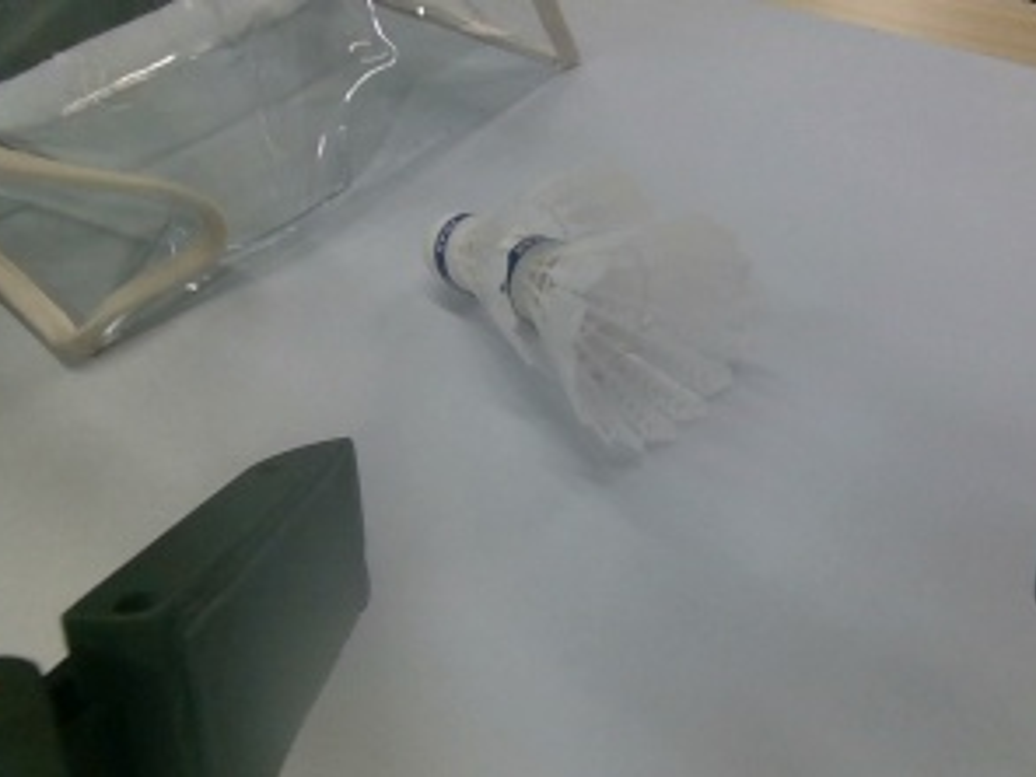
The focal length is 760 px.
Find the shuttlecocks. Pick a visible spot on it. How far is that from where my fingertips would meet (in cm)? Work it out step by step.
Where the fingertips would meet: at (692, 463), depth ~ 11.2 cm
Shuttlecocks: at (628, 316), depth ~ 23.3 cm
Ahead = object depth - fingertip depth = 23.3 - 11.2 = 12.1 cm
Right of the fingertips ~ -1.0 cm
Down from the fingertips ~ -3.8 cm
Distance = sqrt(ahead**2 + right**2 + down**2) = sqrt(12.1**2 + (-1.0)**2 + (-3.8)**2) = 12.7 cm
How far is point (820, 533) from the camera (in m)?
0.190
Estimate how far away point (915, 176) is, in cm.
27.6
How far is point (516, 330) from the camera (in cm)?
21.6
